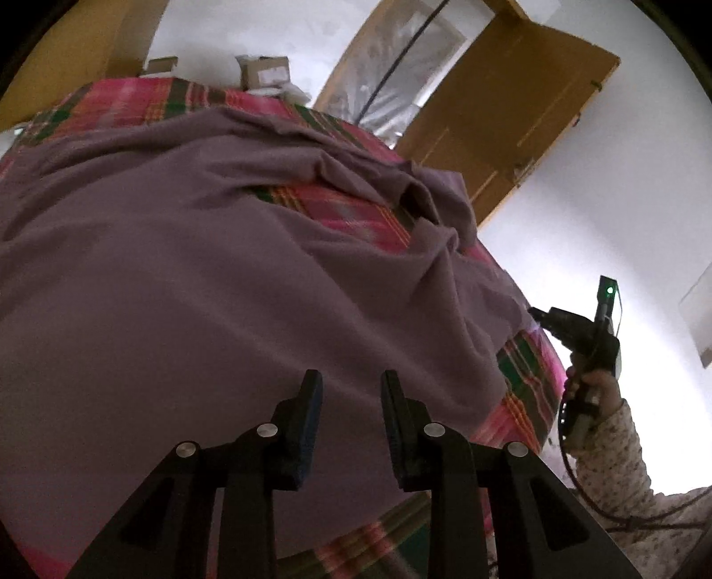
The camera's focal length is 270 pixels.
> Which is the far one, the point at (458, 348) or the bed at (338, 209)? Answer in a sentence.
Of the point at (458, 348) and the bed at (338, 209), the more distant from the viewpoint is the bed at (338, 209).
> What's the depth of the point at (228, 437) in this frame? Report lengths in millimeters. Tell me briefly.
The depth of the point at (228, 437) is 100 mm.
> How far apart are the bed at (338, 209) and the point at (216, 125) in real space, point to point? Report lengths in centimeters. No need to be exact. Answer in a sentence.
The segment joining the bed at (338, 209) and the point at (216, 125) has a length of 16 cm.
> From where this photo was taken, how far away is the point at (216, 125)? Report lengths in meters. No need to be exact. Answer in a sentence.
The point at (216, 125) has a depth from the camera of 0.21 m.
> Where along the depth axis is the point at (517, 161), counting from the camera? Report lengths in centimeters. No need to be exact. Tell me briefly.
The depth of the point at (517, 161) is 106 cm.
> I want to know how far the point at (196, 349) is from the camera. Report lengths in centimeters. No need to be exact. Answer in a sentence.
Seen from the camera, the point at (196, 349) lies at a depth of 11 cm.
